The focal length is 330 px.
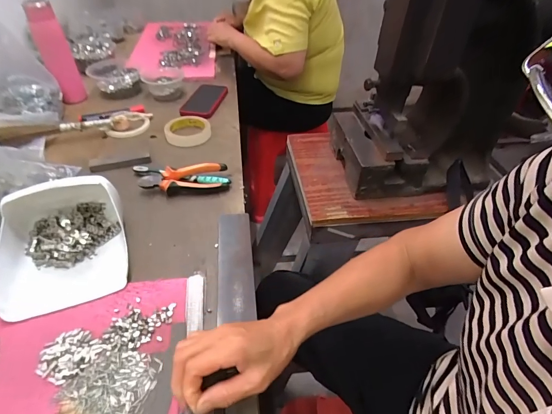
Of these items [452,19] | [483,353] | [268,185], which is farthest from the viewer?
[268,185]

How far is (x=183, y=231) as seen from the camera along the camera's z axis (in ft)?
1.722

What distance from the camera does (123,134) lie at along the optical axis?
2.374ft

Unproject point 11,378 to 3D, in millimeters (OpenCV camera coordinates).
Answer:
(-280, 182, 349)

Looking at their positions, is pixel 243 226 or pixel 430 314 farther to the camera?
pixel 430 314

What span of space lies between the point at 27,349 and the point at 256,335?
0.268 meters

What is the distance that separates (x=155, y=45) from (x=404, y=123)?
970 millimetres

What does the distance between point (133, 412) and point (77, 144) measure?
57.6 cm

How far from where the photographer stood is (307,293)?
402 millimetres

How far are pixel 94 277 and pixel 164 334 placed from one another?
13.7 centimetres

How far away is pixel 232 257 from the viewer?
47.3 cm

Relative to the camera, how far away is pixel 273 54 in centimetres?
96.6

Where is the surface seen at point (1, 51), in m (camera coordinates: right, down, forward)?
(-0.568, -0.322, 0.680)

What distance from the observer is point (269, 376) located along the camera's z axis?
0.317m

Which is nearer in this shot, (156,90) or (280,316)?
(280,316)

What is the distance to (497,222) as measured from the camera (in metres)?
0.321

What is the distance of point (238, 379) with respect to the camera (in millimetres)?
311

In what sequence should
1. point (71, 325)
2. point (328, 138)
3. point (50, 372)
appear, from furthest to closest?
point (328, 138) → point (71, 325) → point (50, 372)

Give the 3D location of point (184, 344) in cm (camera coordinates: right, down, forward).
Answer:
(-9.1, 13.7, 32.7)

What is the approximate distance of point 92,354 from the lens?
364 millimetres

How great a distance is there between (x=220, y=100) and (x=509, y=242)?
2.367ft

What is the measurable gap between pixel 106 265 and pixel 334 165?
477 millimetres

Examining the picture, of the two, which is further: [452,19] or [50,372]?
[452,19]
